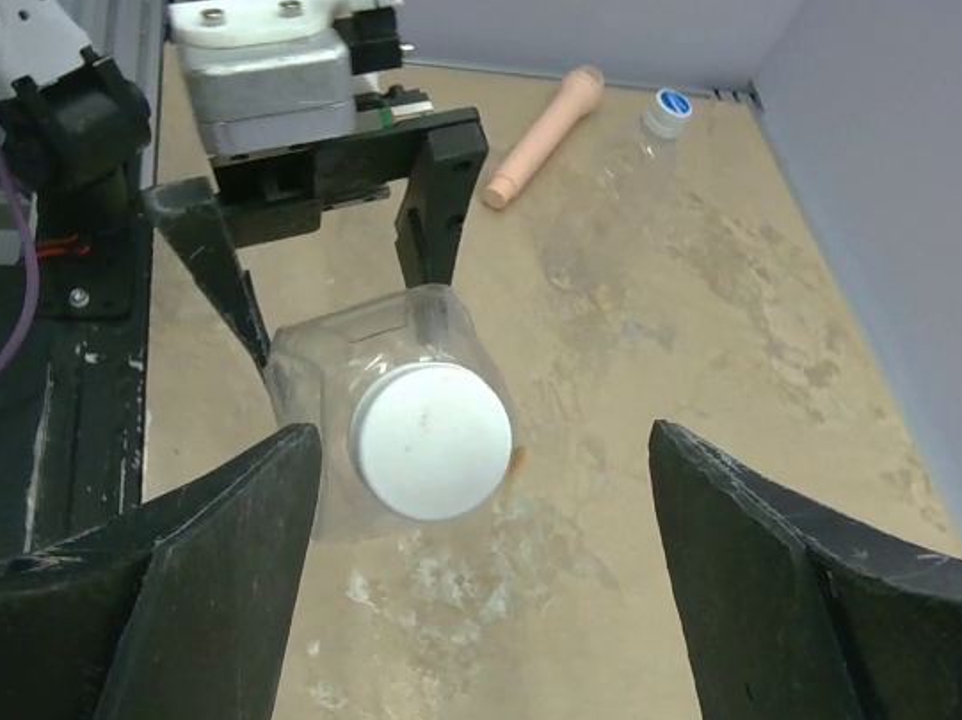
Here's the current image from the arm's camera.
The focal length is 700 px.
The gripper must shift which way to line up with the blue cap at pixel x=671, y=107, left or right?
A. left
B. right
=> B
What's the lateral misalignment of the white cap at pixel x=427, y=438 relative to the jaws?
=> 14 millimetres left
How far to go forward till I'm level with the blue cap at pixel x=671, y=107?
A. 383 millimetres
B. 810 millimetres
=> A
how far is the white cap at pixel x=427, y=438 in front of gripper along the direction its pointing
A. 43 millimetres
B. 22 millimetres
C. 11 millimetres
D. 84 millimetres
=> C
